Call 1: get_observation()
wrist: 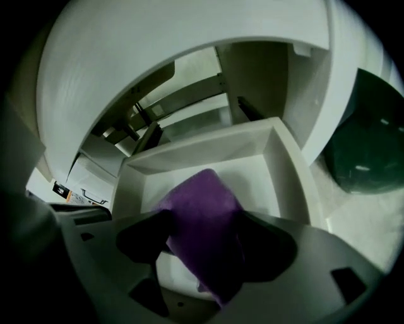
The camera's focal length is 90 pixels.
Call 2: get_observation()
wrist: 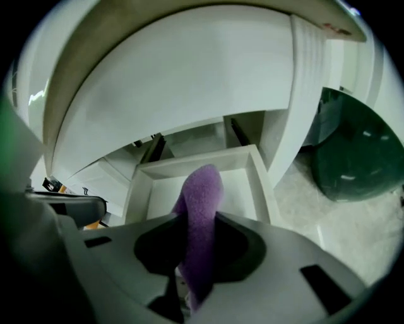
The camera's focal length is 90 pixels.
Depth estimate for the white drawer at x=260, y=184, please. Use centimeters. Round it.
12 centimetres.
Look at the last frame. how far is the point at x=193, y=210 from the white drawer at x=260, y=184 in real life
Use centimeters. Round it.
10 centimetres.
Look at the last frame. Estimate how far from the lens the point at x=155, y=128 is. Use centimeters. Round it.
9 centimetres.
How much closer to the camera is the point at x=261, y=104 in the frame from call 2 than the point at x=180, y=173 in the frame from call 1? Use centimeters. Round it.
9 centimetres.
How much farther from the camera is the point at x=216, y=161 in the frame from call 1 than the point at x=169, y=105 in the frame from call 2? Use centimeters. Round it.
7 centimetres.
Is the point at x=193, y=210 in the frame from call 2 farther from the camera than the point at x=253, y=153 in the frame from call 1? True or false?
False.
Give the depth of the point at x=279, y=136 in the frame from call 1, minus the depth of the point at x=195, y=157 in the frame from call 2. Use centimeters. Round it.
-9 centimetres.
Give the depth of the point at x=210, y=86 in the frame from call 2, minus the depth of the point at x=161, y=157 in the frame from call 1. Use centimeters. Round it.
-7 centimetres.
